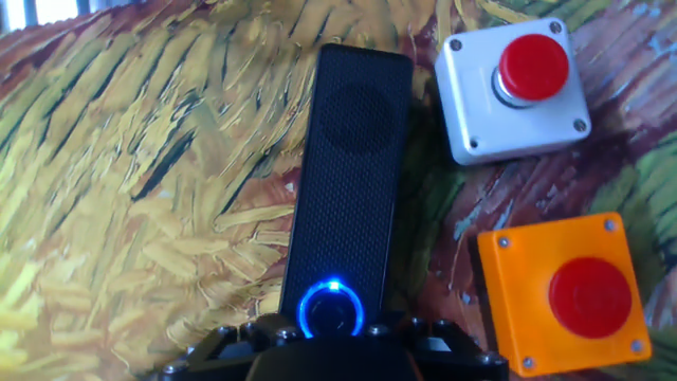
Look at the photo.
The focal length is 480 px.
[INFO] the spot at pixel (442, 75) distance from viewpoint (inches): 11
[INFO] depth of the spot at pixel (524, 229) (inches): 10
[INFO] the spot at pixel (43, 146) distance from viewpoint (inches): 13
[INFO] the spot at pixel (268, 292) z distance from camera (inches): 13
[INFO] distance camera to the spot at pixel (176, 157) (inches): 13
[INFO] the spot at pixel (62, 349) distance from viewpoint (inches): 13
[INFO] sensor-to-spot at pixel (500, 184) distance (inches): 13
